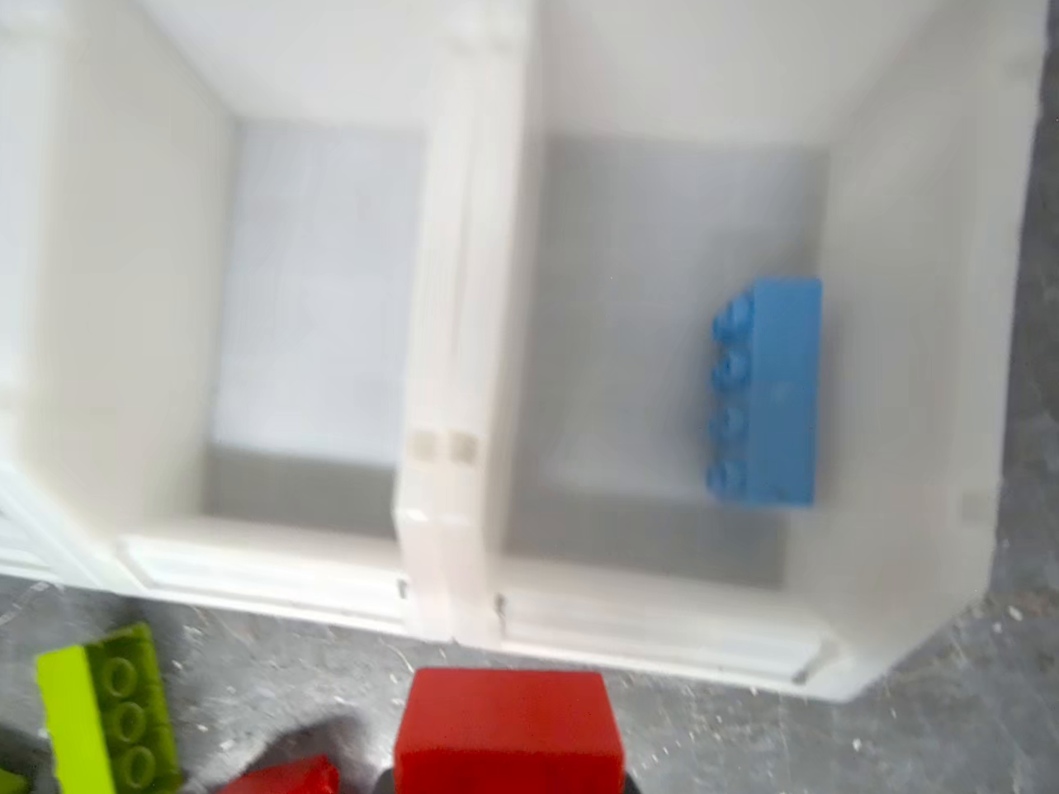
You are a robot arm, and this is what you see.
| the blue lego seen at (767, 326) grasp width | 0.032 m |
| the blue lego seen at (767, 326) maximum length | 0.063 m |
